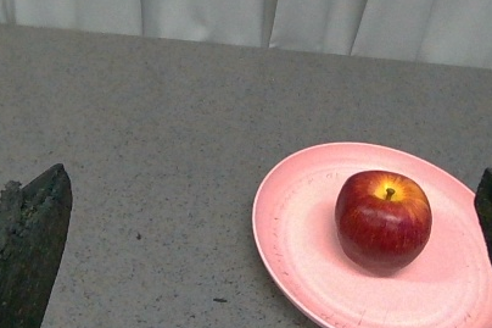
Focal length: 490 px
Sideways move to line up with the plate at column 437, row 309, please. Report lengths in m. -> right: 0.163 meters
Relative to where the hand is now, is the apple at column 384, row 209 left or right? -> right
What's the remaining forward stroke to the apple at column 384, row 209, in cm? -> 20.9 centimeters
